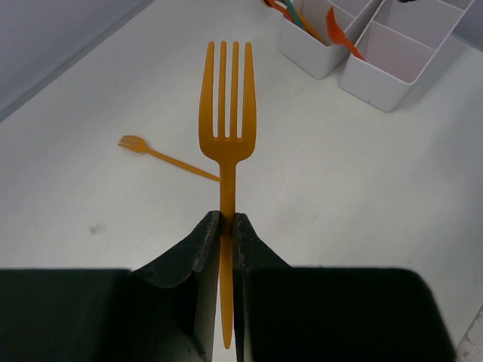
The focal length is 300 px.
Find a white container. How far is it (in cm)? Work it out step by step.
Pixel: (380, 57)
Edge pixels: (371, 18), (431, 59)
Apparent span = √((431 - 371)² + (59 - 18)²) = 73 px
Real span ≈ 9.6 cm
Distance from the camera = focal length × real span / apparent span = 300 × 9.6 / 73 = 39.5 cm
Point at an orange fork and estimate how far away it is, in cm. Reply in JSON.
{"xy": [227, 151], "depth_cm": 11.9}
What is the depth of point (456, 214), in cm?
39.4
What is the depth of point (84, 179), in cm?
43.2
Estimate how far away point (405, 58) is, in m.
0.406
